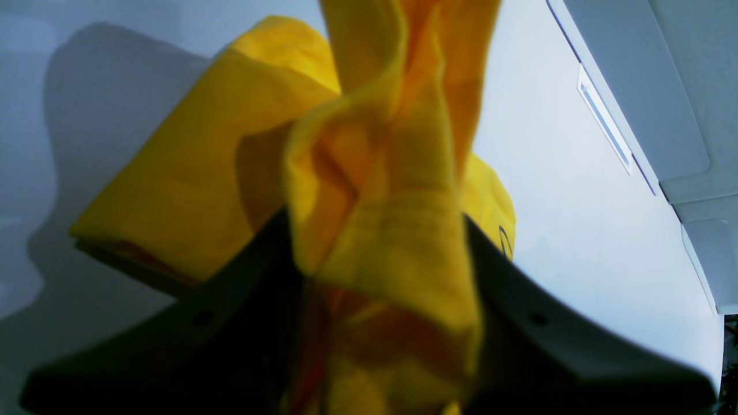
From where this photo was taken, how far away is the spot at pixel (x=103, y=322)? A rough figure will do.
I'd estimate 12 centimetres.

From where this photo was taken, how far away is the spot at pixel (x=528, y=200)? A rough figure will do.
I'd estimate 35 centimetres.

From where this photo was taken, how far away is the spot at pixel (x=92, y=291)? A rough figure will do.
I'd estimate 12 centimetres.

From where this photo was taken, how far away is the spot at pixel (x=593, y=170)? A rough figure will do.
I'd estimate 50 centimetres.

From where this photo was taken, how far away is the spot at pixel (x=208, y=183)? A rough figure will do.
I'd estimate 13 centimetres.

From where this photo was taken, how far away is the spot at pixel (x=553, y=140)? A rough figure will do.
I'd estimate 42 centimetres.

